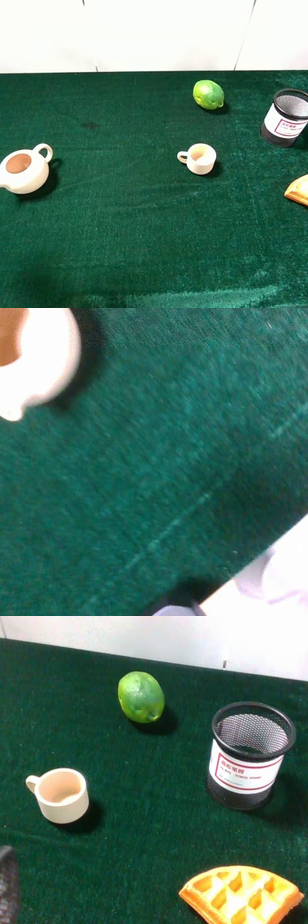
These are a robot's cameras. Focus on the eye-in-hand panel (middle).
The camera is separated from the spot at x=104, y=499 by 32.8 cm.
The z-distance from the camera to the spot at x=31, y=421 is 32.5 cm.
The distance from the camera to the spot at x=190, y=484 is 32.9 cm.
Seen from the camera, the spot at x=290, y=367 lies at a depth of 33.0 cm.
In camera coordinates, the spot at x=177, y=490 has a depth of 32.9 cm.
The spot at x=271, y=386 appears at a camera distance of 33.0 cm.
The spot at x=231, y=384 sits 32.9 cm from the camera.
